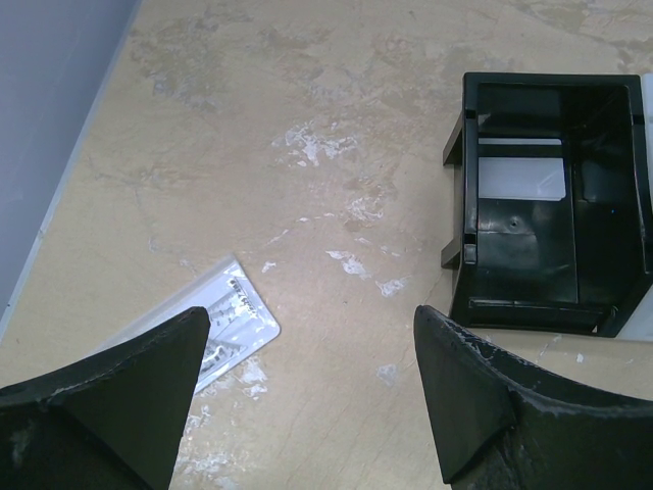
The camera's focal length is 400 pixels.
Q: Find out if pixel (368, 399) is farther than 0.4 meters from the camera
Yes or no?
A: No.
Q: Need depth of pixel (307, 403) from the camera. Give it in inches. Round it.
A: 13
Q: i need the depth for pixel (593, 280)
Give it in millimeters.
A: 305
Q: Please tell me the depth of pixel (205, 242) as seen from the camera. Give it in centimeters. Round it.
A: 35
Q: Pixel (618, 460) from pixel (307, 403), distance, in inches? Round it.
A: 12
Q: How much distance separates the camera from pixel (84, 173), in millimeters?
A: 381
